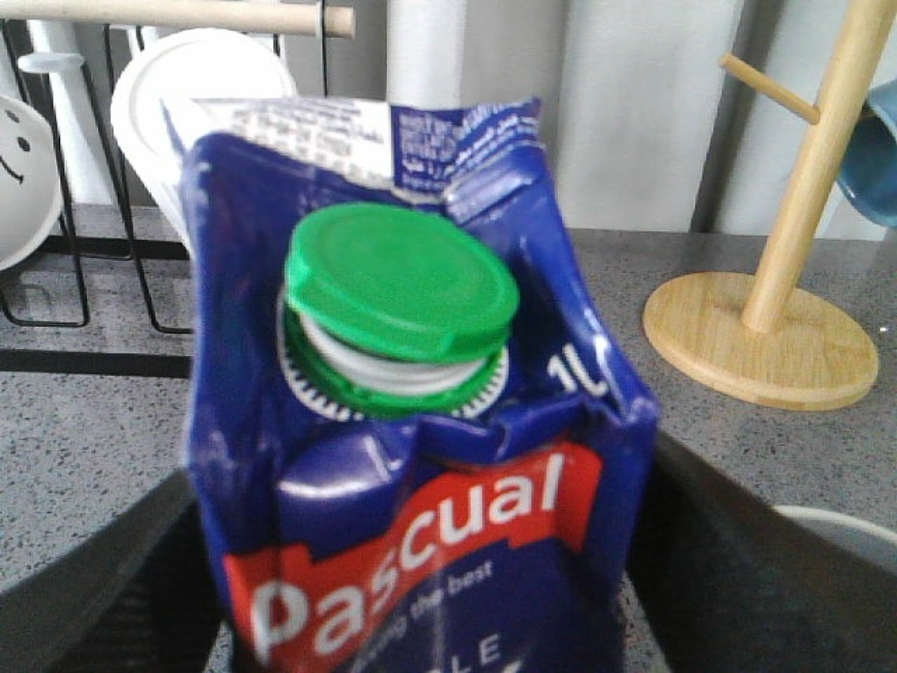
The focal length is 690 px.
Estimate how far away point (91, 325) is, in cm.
39.7
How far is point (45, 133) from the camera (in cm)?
33.5
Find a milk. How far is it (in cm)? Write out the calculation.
Location: (408, 422)
Endpoints: (192, 385), (642, 385)
Size in the image = 642 - 192 = 450 px
Real size ≈ 5.1 cm
Distance from the camera = focal length × real size / size in the image = 690 × 5.1 / 450 = 7.8 cm
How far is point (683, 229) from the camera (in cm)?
54.3
